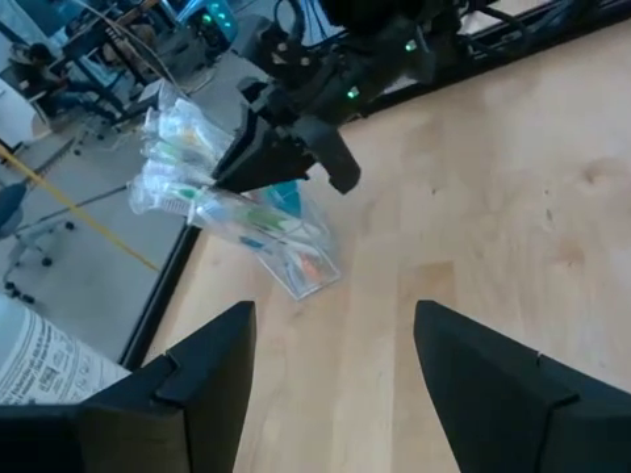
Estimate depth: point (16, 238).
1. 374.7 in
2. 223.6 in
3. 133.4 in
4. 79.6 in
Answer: 3
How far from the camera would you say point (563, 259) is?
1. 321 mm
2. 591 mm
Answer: 1
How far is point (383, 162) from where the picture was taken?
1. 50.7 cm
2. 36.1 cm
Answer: 1
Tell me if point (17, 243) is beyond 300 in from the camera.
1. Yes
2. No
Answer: 2
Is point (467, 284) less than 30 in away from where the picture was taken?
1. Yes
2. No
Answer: 1
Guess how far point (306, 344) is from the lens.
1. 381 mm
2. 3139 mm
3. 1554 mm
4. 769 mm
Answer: 1
